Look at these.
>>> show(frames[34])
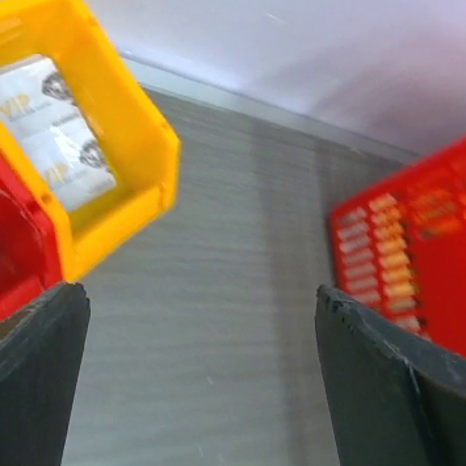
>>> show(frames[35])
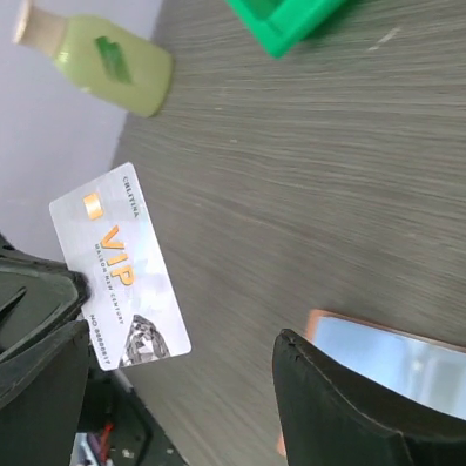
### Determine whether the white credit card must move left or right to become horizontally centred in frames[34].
right

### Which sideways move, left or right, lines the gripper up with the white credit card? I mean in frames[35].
left

